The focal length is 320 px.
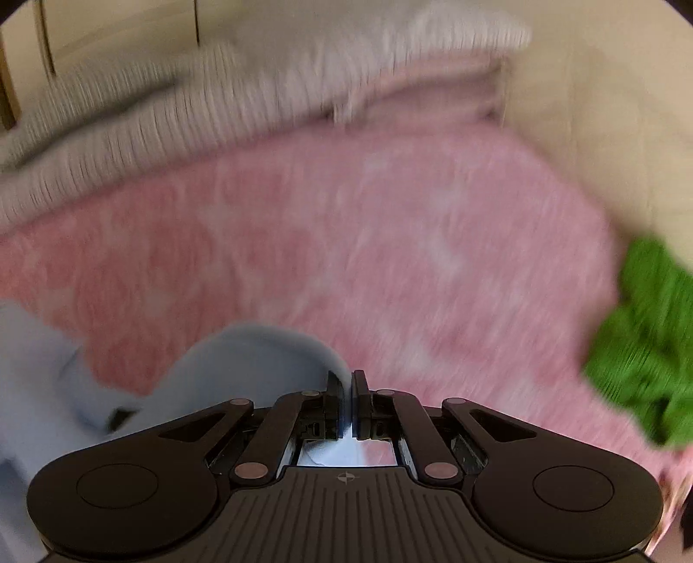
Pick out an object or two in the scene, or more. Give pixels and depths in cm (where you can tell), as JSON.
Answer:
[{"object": "green knitted garment", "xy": [645, 333]}, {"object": "pink bedspread", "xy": [390, 242], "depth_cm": 43.1}]

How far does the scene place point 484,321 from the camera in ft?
1.20

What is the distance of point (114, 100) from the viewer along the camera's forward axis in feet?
1.34

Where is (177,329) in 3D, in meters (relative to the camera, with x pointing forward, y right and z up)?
(0.331, -0.192, -0.030)

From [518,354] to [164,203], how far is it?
550 mm

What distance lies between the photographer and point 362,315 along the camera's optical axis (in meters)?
0.36

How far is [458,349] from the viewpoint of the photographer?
34.0cm

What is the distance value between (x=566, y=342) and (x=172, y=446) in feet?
1.44

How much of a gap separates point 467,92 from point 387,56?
0.24 meters

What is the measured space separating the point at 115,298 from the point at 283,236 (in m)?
0.24

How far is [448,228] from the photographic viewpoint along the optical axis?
0.46 m

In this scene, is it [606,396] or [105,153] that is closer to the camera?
[606,396]

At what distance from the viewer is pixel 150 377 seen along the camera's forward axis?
0.29 m

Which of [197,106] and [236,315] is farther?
[197,106]

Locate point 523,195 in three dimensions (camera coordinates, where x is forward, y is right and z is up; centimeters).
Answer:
(53.3, 33.2, 20.4)

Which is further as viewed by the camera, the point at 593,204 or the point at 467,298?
the point at 593,204

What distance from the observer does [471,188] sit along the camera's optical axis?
52.2 cm

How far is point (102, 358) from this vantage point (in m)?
0.30
